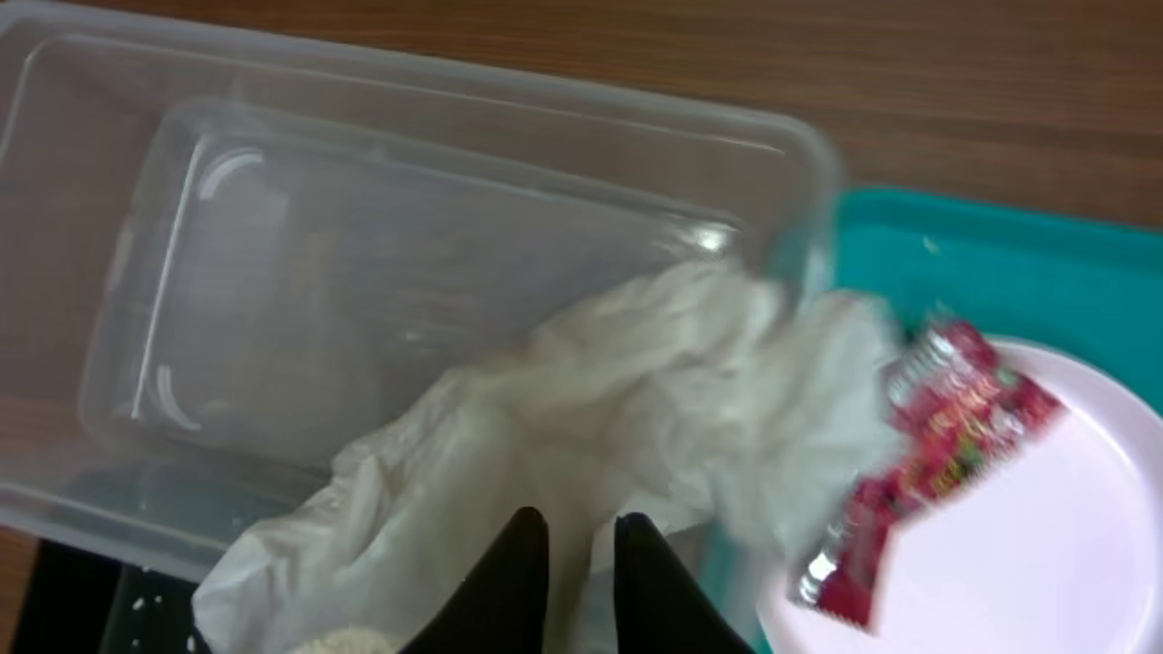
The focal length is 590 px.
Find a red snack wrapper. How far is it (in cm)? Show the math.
Pixel: (971, 407)
Edge pixels: (792, 595), (999, 360)
Span in the image = √((999 − 792)² + (595 − 360)²) = 313 px
Real span ≈ 12.9 cm
Depth = focal length × real span ÷ span in the image = 590 × 12.9 ÷ 313 = 24.3 cm
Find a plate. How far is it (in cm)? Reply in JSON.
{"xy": [1020, 573], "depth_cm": 25.9}
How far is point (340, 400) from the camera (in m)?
0.29
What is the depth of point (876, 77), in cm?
28.9
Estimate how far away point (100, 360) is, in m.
0.29
